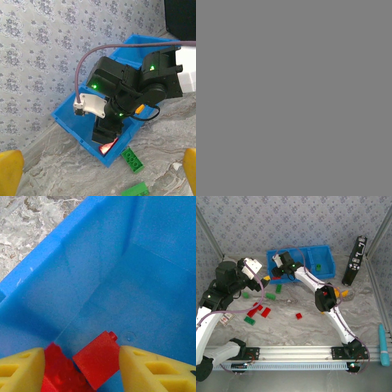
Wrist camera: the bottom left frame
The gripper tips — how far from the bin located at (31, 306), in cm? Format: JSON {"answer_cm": 4.3}
